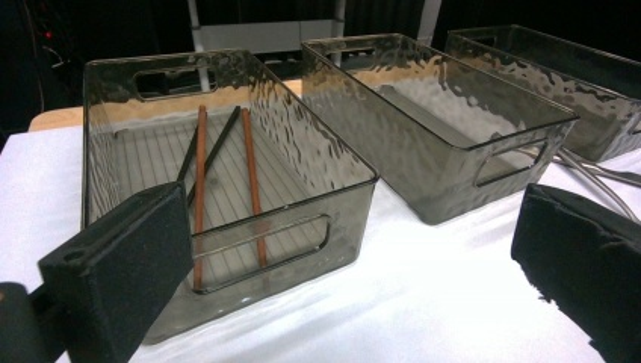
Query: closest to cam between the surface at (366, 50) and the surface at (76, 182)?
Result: the surface at (76, 182)
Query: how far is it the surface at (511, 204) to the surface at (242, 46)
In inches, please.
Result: 64.2 inches
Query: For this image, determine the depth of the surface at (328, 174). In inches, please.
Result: 10.1 inches
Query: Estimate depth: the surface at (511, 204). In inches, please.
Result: 12.0 inches
